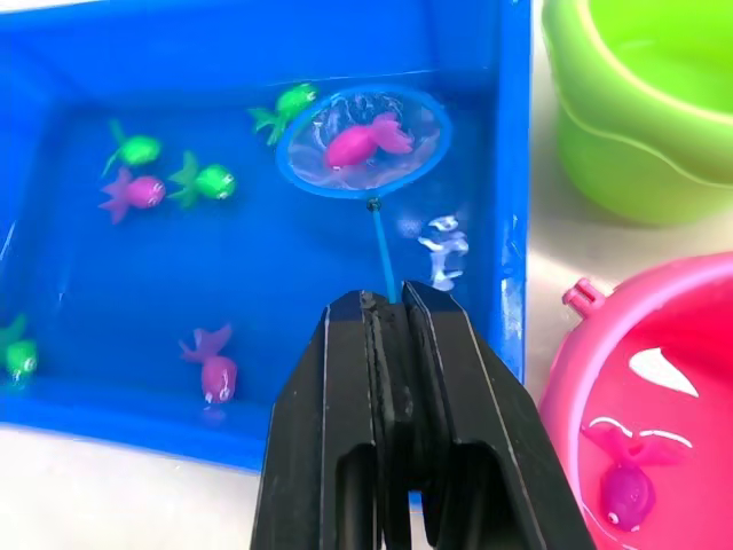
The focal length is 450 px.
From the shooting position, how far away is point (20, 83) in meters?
0.247

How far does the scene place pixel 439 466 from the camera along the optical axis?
0.060 meters

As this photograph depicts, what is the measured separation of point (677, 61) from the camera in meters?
0.194

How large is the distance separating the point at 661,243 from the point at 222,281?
201mm

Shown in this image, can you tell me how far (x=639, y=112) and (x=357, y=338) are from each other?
0.120 metres

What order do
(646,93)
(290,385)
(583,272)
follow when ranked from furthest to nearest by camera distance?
(583,272)
(646,93)
(290,385)

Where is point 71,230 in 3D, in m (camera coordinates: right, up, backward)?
(-0.169, 0.023, -0.255)

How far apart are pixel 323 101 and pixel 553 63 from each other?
3.83 inches

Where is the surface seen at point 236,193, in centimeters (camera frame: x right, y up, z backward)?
(-6.7, 4.0, -23.2)

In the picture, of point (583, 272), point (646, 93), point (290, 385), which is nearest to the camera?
point (290, 385)

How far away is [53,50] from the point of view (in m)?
0.240

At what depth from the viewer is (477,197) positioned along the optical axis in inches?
8.03

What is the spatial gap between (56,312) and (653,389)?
29.0 cm

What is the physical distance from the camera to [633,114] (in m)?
0.135

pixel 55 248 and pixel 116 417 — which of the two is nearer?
pixel 116 417

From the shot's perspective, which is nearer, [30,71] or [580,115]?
[580,115]

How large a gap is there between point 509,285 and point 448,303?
56mm

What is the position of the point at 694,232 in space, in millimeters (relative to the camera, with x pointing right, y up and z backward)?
(142, 17, -193)

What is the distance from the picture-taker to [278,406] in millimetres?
62

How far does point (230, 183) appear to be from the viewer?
0.749 ft

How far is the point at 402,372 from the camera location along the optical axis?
68 millimetres

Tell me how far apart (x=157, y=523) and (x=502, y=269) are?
201mm

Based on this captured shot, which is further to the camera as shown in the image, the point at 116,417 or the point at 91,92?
the point at 91,92
